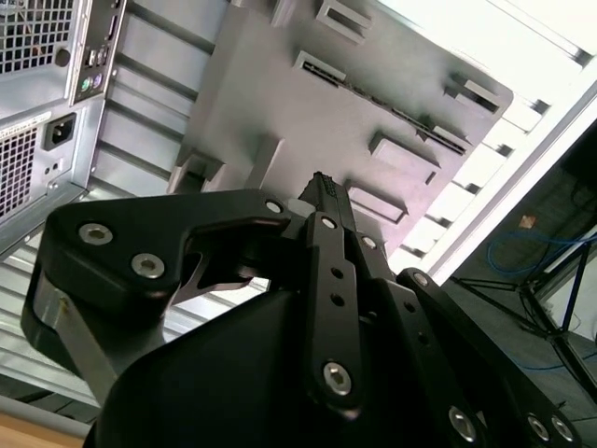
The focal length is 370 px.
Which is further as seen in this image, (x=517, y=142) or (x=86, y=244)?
(x=517, y=142)

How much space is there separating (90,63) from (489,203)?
33.6 cm

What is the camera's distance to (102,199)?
356 millimetres

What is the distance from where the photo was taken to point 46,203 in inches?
11.94

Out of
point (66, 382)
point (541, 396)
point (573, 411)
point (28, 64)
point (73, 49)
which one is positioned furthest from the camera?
point (573, 411)

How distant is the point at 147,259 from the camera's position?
77mm

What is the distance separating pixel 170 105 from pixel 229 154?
62mm

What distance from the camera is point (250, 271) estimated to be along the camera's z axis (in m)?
0.117

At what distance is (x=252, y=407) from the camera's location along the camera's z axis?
61mm

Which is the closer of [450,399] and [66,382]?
[450,399]

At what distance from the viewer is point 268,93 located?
0.944ft

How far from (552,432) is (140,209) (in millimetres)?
106

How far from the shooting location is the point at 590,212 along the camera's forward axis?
1.168m

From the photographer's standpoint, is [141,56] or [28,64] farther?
[141,56]

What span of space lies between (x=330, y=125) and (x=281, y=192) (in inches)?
2.89

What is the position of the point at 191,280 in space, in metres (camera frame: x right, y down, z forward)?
(-0.029, 0.016, 0.101)

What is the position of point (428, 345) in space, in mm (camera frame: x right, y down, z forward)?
(30, 29, 85)

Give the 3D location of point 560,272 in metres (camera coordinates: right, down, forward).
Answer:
(0.855, 0.167, 1.190)

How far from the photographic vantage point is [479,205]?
32.8 cm

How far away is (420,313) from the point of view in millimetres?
97

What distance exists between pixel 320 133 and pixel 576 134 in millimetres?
204

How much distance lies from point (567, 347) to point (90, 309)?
1.292 metres

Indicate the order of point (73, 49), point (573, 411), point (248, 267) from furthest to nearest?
1. point (573, 411)
2. point (73, 49)
3. point (248, 267)
